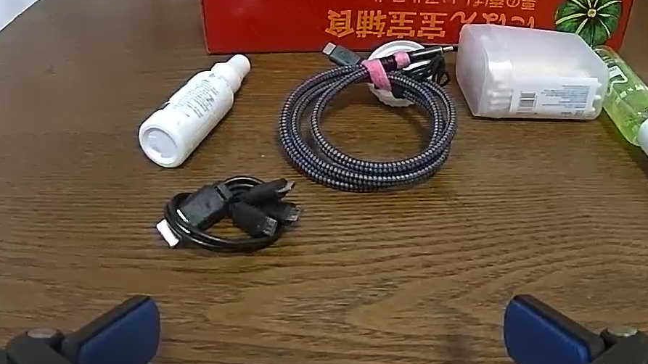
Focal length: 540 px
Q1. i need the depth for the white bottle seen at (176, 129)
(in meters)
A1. around 0.26 m

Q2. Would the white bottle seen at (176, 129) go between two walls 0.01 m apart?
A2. no

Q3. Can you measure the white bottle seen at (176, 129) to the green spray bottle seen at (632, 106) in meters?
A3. around 0.26 m

